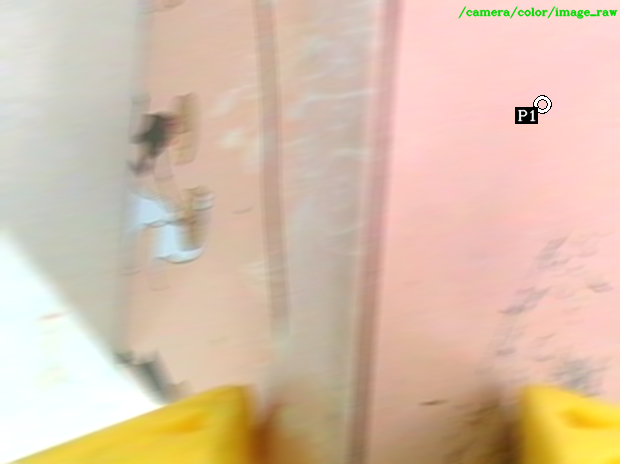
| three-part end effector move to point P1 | 0.02 m to the right, 0.04 m up and 0.02 m forward. |
